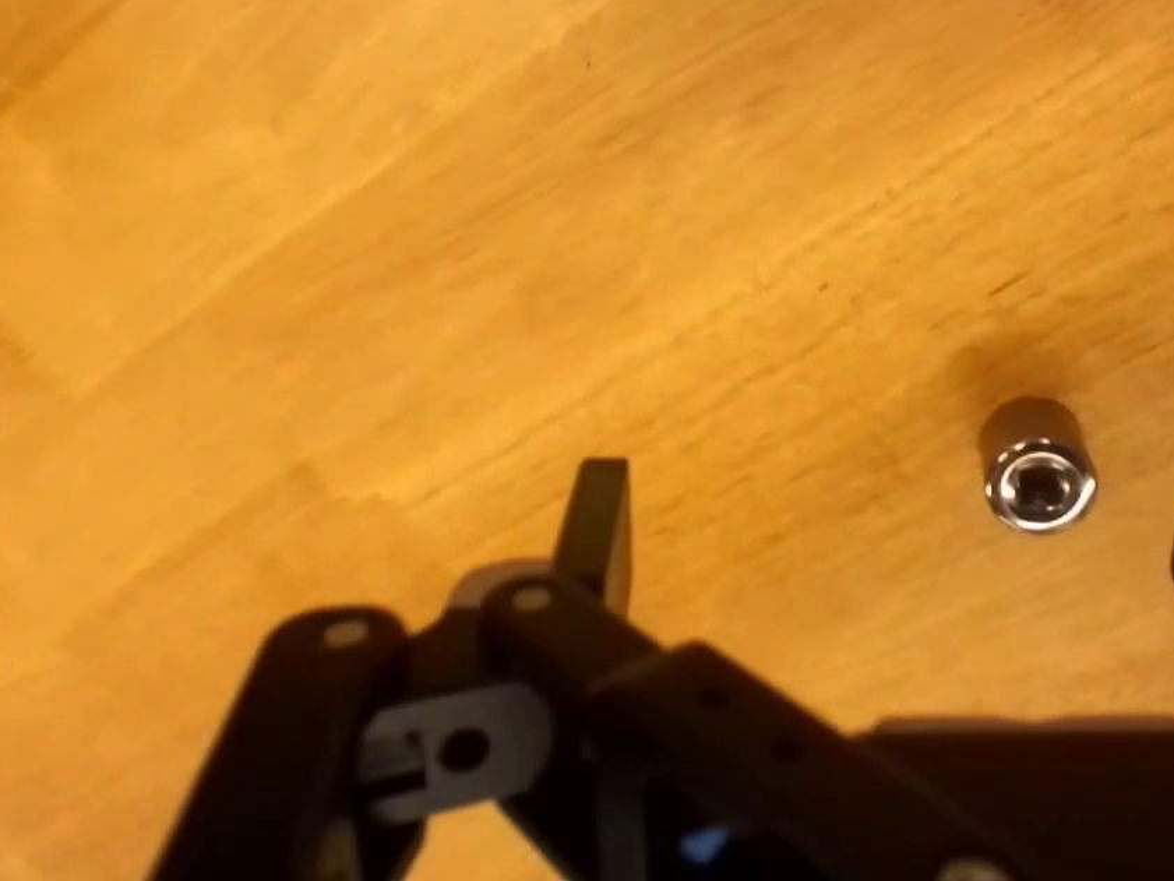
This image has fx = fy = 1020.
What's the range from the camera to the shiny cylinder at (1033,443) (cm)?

Around 25.5 cm.

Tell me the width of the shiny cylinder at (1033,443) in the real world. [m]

0.025 m or so.

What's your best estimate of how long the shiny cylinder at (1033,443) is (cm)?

That's around 3.6 cm.

